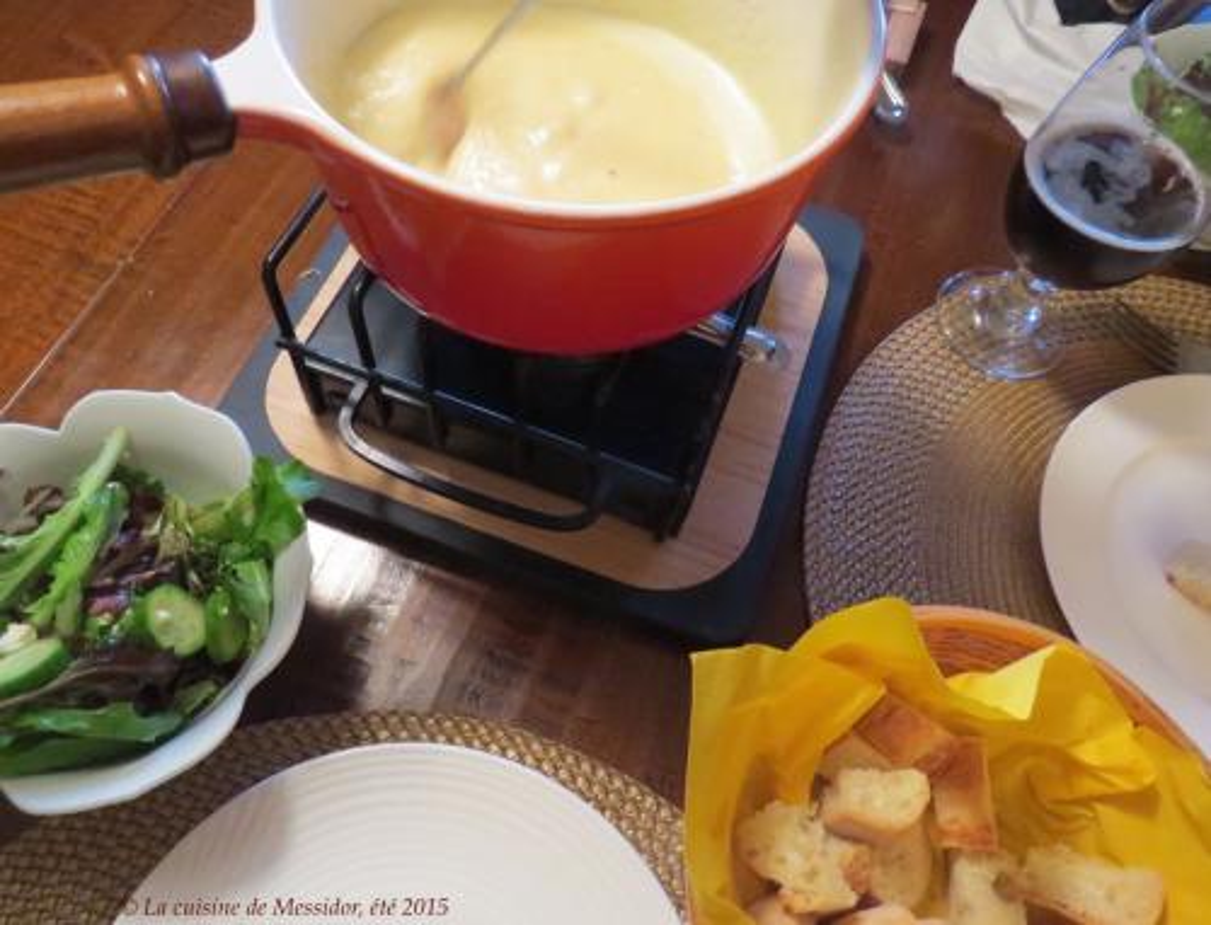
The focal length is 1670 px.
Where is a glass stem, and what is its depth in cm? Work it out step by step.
Location: (1018, 308)
Edge pixels: (999, 337), (1037, 277)
Size in pixels = √((1037 − 999)² + (337 − 277)²) = 71 px
Physical size ≈ 3.4 cm
Distance = focal length × physical size / size in pixels = 1670 × 3.4 / 71 = 80.0 cm
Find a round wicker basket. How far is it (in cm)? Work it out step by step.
Location: (1016, 642)
Edge pixels: (916, 613), (1197, 747)
Size in pixels = √((1197 − 916)² + (747 − 613)²) = 311 px
Physical size ≈ 11.4 cm
Distance = focal length × physical size / size in pixels = 1670 × 11.4 / 311 = 61.2 cm
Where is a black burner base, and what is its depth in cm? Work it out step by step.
Location: (570, 582)
Edge pixels: (255, 451), (807, 466)
Size in pixels = √((807 − 255)² + (466 − 451)²) = 552 px
Physical size ≈ 23.4 cm
Distance = focal length × physical size / size in pixels = 1670 × 23.4 / 552 = 70.8 cm
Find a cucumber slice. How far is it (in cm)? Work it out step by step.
Location: (224, 628)
Edge pixels: (219, 589), (226, 662)
Size in pixels = √((226 − 219)² + (662 − 589)²) = 73 px
Physical size ≈ 2.7 cm
Distance = focal length × physical size / size in pixels = 1670 × 2.7 / 73 = 61.8 cm
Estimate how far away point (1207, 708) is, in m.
0.657
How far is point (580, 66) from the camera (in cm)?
70.1
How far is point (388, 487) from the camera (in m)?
0.717
